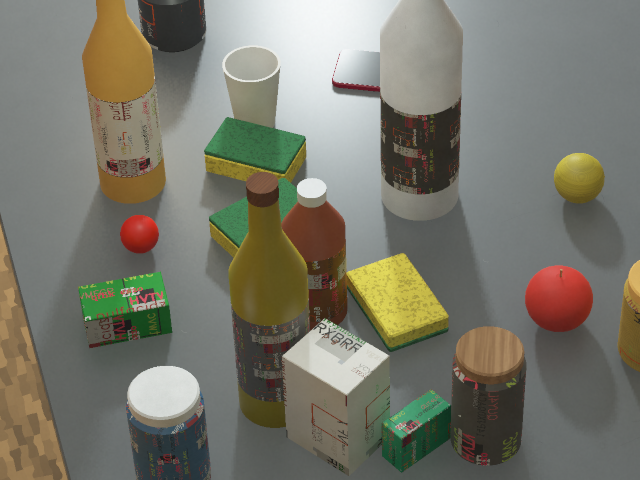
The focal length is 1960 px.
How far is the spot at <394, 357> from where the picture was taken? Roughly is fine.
2.0 meters.
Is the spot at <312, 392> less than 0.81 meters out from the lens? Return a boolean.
False
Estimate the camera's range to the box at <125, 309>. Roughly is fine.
2.0 meters.
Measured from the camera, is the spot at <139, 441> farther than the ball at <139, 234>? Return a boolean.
False
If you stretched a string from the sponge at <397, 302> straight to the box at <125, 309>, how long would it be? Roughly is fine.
0.3 meters.
